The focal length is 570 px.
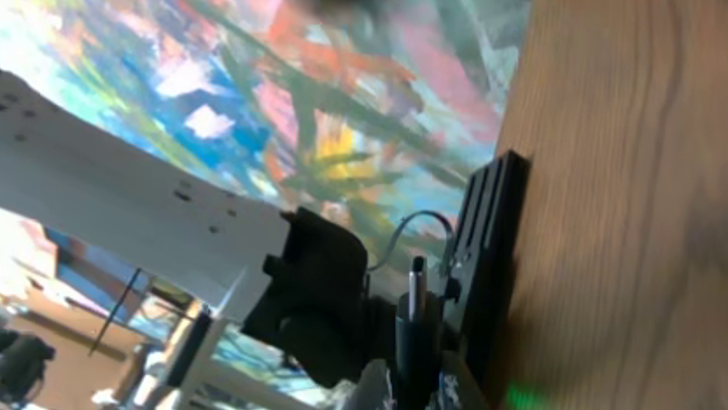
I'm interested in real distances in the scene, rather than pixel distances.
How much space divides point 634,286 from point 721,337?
66mm

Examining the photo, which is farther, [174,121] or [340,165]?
[174,121]

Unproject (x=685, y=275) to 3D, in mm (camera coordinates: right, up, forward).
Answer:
(168, -37, 286)

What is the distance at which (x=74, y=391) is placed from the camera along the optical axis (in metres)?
3.47

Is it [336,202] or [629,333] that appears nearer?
[629,333]

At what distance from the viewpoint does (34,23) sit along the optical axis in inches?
49.70

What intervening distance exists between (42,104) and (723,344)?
373 mm

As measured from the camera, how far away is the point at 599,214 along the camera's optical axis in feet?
1.23

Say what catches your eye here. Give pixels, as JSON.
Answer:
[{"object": "charger", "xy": [413, 291]}]

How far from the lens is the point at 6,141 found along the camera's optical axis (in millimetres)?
303

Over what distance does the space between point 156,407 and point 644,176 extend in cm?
138.4

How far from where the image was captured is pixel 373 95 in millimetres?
1072

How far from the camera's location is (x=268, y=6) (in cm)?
98.1

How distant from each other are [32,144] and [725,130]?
382 mm

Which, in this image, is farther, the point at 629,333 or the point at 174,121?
the point at 174,121

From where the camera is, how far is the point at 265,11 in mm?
993

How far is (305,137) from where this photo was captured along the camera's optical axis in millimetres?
1257

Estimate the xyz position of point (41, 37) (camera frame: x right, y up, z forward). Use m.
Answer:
(-0.716, 0.372, 1.295)
